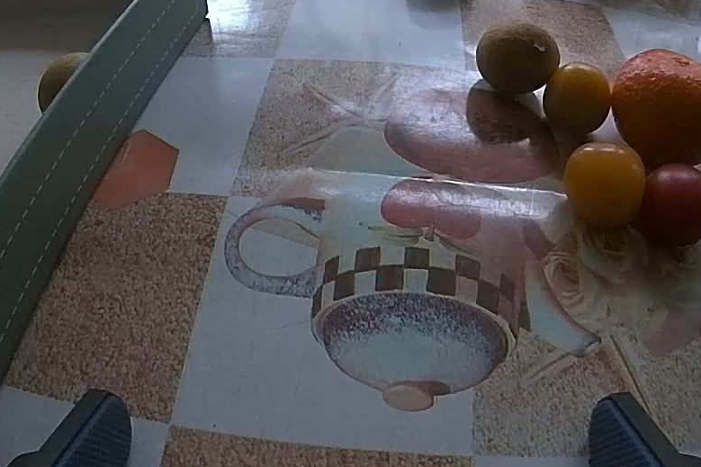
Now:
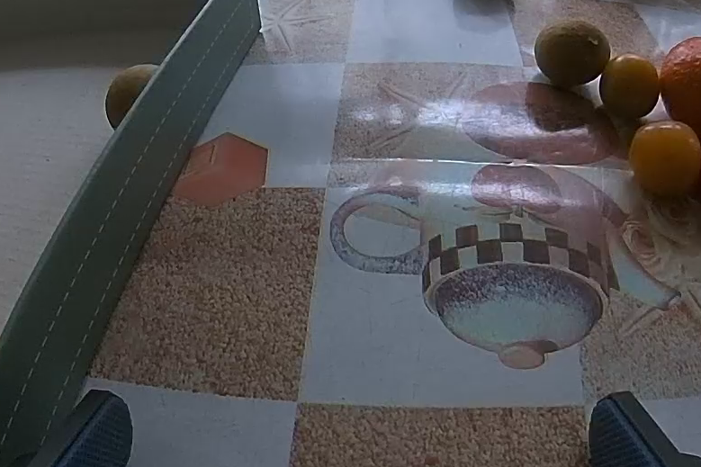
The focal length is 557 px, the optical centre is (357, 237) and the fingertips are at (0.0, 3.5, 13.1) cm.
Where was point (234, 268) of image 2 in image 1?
[126, 277]
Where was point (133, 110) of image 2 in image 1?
[56, 101]
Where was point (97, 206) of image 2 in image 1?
[14, 202]
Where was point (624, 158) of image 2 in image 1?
[559, 180]
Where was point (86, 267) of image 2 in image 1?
[1, 267]
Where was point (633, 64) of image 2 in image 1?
[581, 75]
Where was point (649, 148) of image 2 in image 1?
[584, 173]
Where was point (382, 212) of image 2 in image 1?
[282, 227]
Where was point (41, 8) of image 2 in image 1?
out of view
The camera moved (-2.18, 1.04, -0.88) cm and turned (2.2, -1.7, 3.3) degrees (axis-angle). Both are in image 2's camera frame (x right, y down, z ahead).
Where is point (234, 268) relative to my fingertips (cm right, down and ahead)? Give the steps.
In image 1: (126, 277)
Lens distortion: too large to triangulate
Estimated depth ≈ 14.3 cm
Right of the camera = (x - centre x) · depth / focal length = (234 - 357) · 14.3 / 557 = -3.2 cm
Down from the camera = (y - centre y) · depth / focal length = (268 - 237) · 14.3 / 557 = 0.8 cm
From the fingertips = (right, down, depth) - fingertips = (-3.2, 0.8, 14.3) - (0.0, 3.5, 13.1) = (-3.2, -2.7, 1.2) cm
Between the fingers? no
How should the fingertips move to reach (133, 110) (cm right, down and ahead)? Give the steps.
In image 1: (56, 101)
Lens distortion: too large to triangulate
Estimated depth ≈ 12.8 cm
Right of the camera ≈ -5.6 cm
Down from the camera ≈ -3.2 cm
From the fingertips = (right, down, depth) - fingertips = (-5.6, -3.2, 12.8) - (0.0, 3.5, 13.1) = (-5.6, -6.7, -0.3) cm
Between the fingers? no
